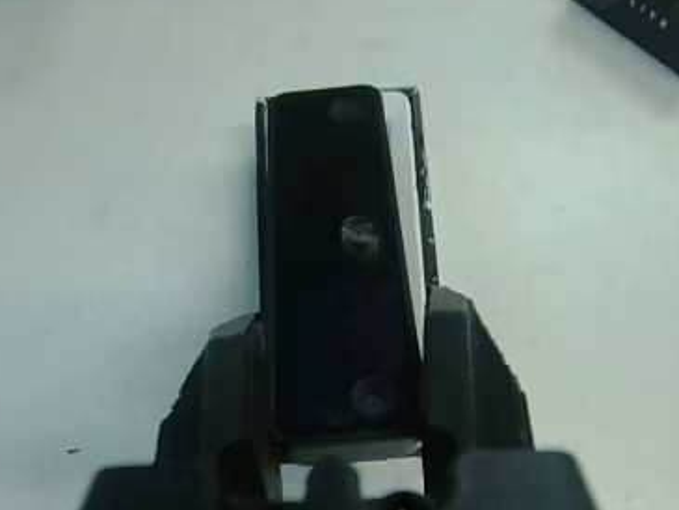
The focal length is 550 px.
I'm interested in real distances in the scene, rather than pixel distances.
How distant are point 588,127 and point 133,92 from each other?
0.508ft

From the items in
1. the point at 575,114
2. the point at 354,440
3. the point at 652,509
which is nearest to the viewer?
the point at 354,440

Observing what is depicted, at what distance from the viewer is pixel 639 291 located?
168 millimetres

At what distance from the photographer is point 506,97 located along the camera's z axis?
195 millimetres

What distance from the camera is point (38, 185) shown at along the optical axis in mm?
191

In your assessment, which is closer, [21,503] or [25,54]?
[21,503]

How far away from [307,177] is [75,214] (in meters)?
0.086

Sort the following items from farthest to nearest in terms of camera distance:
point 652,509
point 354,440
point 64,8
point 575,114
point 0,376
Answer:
point 64,8 > point 575,114 > point 0,376 > point 652,509 > point 354,440

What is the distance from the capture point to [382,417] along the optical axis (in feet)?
0.391

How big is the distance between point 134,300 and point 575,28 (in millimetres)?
175

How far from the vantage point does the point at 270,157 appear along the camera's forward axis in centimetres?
15.9

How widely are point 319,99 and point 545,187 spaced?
7.8cm

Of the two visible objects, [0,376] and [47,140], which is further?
[47,140]

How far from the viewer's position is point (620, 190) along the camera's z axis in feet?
0.592

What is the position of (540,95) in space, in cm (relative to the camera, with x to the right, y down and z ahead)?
(6.8, -5.3, 19.4)

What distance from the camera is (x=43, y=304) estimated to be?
0.176m

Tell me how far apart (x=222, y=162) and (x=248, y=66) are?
38mm

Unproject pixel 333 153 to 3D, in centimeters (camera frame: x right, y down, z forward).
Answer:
(-0.1, -2.7, 15.6)

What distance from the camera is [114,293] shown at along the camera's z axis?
176 millimetres

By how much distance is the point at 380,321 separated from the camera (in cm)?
13.1

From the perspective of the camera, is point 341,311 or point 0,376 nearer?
point 341,311

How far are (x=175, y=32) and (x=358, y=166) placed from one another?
10.1 centimetres

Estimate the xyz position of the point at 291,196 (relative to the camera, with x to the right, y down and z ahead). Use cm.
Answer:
(-1.3, -1.5, 15.1)
